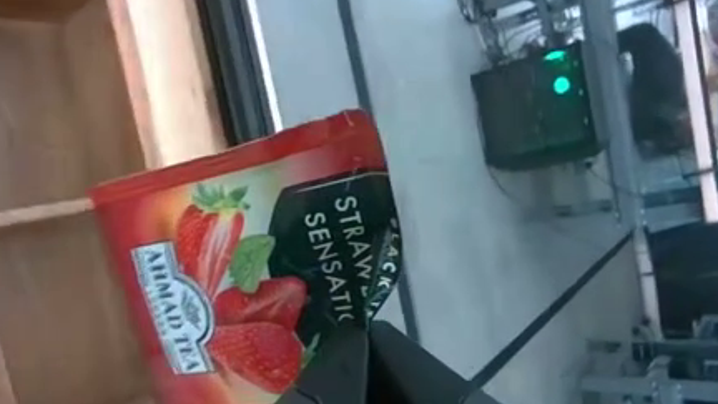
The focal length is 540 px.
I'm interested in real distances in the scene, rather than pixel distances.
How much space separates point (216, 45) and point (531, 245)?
103.67 inches

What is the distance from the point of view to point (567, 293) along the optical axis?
9.974ft

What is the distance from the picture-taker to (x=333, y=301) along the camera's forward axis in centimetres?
10.5

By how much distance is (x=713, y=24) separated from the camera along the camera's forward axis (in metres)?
2.375

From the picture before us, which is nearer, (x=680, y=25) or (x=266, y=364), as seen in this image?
(x=266, y=364)

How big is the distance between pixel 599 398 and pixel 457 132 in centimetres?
173.8

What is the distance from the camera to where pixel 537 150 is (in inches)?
94.38

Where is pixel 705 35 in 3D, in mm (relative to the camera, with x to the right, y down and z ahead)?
(1322, -633, 2236)

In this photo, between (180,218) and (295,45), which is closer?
(180,218)

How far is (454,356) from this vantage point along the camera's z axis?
2.018 m

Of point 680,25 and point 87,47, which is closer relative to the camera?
point 87,47

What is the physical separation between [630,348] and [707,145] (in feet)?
5.046

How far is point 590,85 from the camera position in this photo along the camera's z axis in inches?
90.25

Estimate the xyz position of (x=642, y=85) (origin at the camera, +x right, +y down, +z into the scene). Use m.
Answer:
(1.166, -0.477, 2.381)

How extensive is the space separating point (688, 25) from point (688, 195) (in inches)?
25.72

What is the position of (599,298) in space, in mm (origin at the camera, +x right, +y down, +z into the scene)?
(1487, 607, 3462)

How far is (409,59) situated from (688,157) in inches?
47.15

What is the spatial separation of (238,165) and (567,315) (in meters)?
3.143

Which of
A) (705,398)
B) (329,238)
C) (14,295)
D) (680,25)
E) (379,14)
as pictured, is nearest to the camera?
(329,238)

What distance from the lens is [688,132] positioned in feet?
7.514

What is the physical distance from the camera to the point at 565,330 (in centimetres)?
291.5

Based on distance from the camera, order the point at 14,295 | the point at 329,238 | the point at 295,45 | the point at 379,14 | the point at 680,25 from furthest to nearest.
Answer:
the point at 680,25 → the point at 379,14 → the point at 295,45 → the point at 14,295 → the point at 329,238

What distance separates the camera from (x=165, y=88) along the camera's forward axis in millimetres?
257
